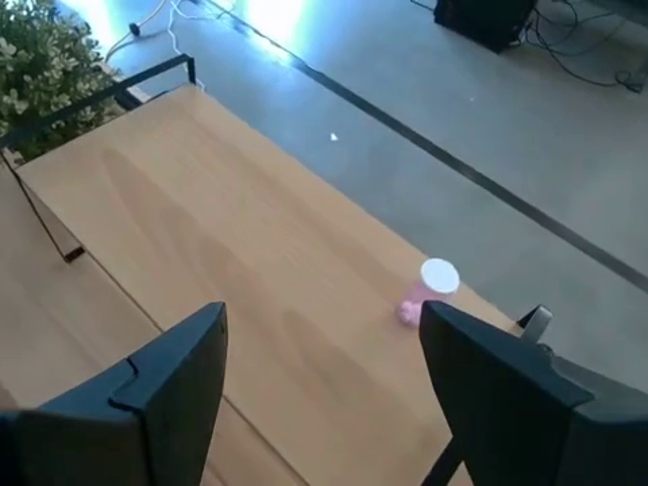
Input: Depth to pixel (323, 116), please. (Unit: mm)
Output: approx. 1988 millimetres
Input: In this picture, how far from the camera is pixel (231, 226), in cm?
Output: approx. 36.3 centimetres
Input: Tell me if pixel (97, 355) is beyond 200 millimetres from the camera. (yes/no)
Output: yes
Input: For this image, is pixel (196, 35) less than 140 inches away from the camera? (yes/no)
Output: yes
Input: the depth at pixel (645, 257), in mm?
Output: approx. 1837 millimetres
